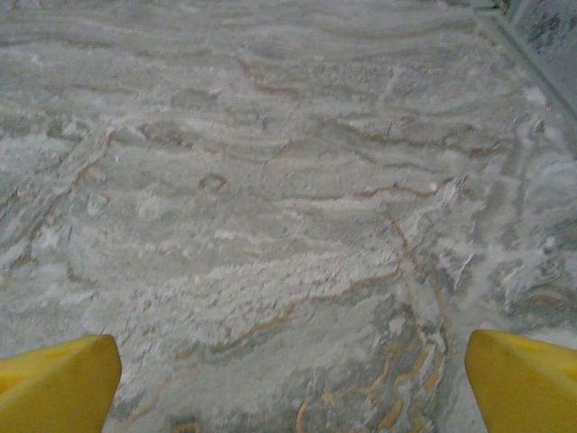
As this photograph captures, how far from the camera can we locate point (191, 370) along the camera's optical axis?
0.141 m

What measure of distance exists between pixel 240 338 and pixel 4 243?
0.423 feet

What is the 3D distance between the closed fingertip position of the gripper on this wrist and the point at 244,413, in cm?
5.9

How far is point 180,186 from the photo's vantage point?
195 mm

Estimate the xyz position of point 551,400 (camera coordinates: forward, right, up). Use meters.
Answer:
(0.065, 0.049, -0.034)

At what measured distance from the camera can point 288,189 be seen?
0.640 ft

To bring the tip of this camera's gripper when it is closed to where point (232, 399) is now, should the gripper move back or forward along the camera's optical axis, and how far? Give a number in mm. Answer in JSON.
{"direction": "forward", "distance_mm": 42}

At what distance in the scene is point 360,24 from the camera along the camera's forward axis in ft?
0.986

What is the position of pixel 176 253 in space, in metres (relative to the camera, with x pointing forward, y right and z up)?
(0.171, -0.055, -0.018)

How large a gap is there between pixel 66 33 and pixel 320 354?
0.316 metres

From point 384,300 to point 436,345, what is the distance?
0.091ft

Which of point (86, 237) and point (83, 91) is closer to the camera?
point (86, 237)

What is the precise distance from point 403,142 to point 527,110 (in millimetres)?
98

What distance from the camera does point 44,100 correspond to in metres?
0.235

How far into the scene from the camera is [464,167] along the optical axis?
0.207 metres

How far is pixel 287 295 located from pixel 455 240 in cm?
9.1

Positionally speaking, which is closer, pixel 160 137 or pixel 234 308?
pixel 234 308

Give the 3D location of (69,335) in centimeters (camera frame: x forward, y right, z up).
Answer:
(14.8, -9.3, -5.0)

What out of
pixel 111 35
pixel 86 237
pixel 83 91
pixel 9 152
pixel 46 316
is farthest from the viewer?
pixel 111 35

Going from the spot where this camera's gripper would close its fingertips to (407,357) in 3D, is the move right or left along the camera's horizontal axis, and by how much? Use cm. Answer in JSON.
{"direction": "right", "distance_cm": 4.8}

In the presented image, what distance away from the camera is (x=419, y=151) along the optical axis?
21.4cm

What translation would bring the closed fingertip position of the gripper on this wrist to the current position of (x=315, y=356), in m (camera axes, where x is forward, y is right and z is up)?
(0.052, 0.010, -0.022)

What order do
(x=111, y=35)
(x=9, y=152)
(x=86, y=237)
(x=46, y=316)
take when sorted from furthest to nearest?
(x=111, y=35) > (x=9, y=152) > (x=86, y=237) > (x=46, y=316)

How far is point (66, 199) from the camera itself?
18.8 cm

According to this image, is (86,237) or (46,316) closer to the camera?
(46,316)

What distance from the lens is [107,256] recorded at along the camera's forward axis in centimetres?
16.9

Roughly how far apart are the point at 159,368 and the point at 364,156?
0.506 feet
